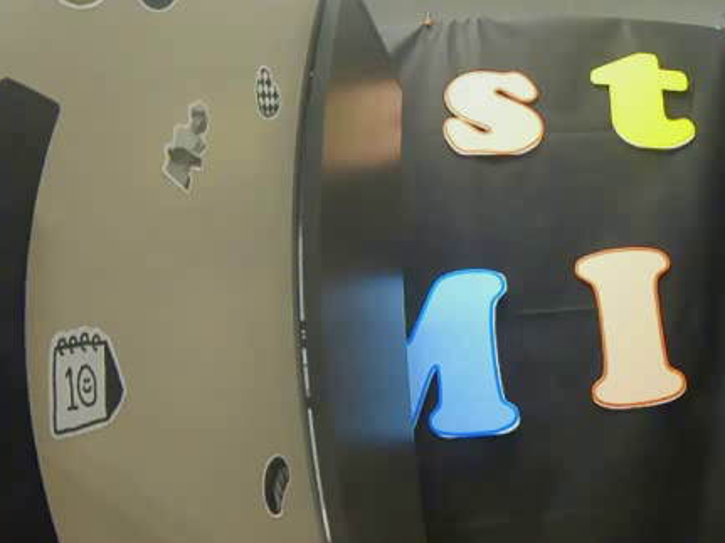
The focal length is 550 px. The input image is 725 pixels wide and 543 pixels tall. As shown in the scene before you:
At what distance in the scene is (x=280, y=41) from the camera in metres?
0.390

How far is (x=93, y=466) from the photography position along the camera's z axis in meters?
0.174

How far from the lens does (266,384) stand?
32.5 centimetres

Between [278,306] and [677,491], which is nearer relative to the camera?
[278,306]

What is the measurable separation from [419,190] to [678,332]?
50.1 cm

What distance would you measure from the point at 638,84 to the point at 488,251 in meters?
0.487

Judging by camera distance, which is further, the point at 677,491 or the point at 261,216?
the point at 677,491

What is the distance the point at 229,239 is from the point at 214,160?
0.052 metres

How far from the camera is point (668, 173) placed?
805mm

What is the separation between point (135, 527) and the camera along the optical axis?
18.8 centimetres

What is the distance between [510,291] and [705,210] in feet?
1.219

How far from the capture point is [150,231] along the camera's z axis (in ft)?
0.774

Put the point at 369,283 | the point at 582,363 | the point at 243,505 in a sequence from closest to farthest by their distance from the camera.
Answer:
the point at 243,505 < the point at 369,283 < the point at 582,363

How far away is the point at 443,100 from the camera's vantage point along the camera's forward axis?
963mm

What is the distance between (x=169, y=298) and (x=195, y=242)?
0.138 feet

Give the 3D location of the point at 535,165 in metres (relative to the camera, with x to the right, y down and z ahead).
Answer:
(0.280, -0.215, 0.875)

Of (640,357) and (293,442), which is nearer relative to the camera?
(293,442)

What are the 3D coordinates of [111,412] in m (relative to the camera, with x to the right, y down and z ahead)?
(-0.103, 0.054, 0.191)

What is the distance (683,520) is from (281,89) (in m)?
0.847

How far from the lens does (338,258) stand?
0.443 meters

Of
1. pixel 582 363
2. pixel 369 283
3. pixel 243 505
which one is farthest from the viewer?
pixel 582 363

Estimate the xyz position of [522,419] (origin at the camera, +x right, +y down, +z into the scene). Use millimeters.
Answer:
(240, 254, 755)

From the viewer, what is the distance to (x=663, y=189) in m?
0.799
